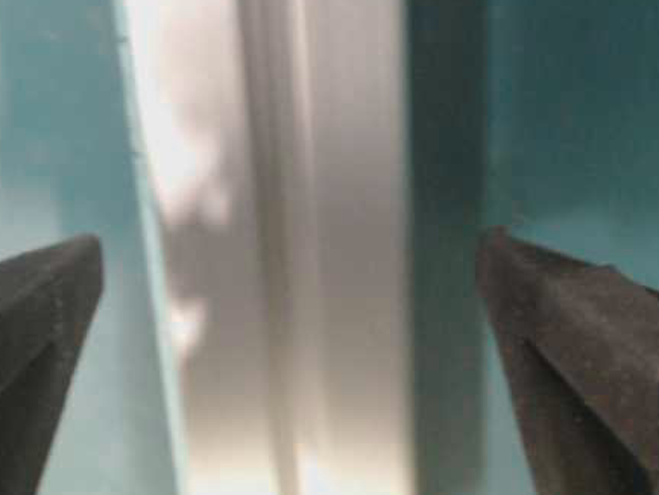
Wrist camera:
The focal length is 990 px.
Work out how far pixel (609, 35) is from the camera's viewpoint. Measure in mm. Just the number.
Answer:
170
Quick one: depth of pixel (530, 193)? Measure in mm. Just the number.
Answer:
180
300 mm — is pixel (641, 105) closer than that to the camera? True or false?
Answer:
True.
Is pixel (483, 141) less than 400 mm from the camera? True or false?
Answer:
True.
